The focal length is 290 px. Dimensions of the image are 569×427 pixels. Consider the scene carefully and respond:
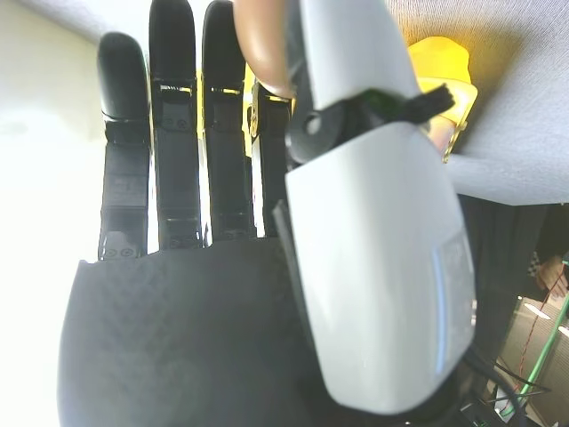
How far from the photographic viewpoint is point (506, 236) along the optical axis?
0.901 metres

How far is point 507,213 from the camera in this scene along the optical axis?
0.888 meters

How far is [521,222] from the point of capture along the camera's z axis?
2.924 feet
